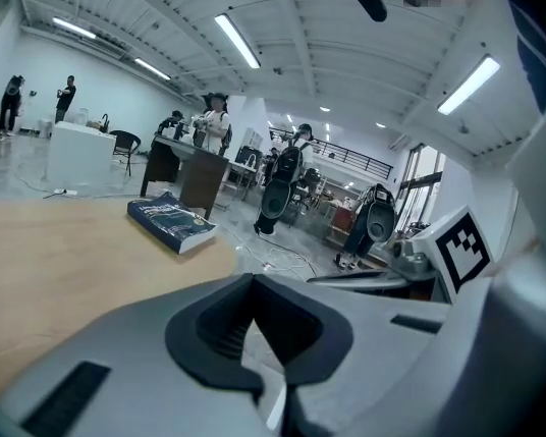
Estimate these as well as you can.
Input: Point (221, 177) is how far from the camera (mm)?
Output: ~1513 millimetres.
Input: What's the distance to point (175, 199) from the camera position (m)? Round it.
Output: ~0.51 metres.
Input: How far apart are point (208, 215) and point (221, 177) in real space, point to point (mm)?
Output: ~459 millimetres.
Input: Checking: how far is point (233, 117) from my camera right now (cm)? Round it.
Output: ~342 centimetres.
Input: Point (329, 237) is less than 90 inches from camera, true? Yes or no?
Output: No.
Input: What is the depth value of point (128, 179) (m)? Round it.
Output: ~1.63 metres.
